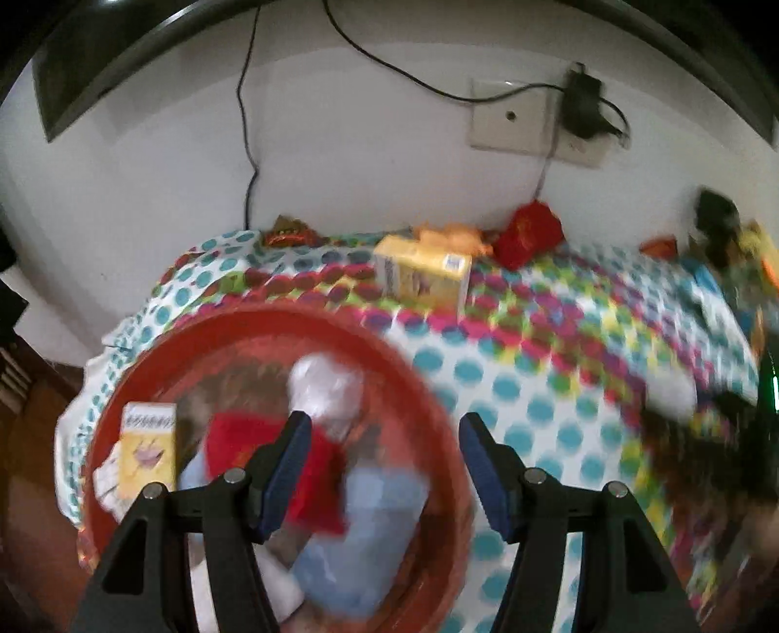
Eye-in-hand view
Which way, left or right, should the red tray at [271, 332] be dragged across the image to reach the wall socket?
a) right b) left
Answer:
a) right
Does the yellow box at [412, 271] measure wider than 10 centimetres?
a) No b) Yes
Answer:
a) No
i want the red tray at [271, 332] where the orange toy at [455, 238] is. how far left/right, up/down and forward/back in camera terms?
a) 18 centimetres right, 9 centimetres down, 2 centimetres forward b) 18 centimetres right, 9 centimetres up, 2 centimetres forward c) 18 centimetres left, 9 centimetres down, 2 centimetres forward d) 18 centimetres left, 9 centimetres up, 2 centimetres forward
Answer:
b) 18 centimetres right, 9 centimetres up, 2 centimetres forward
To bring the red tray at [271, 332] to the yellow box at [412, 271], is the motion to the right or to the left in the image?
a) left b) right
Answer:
b) right
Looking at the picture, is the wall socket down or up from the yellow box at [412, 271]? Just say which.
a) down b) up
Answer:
b) up
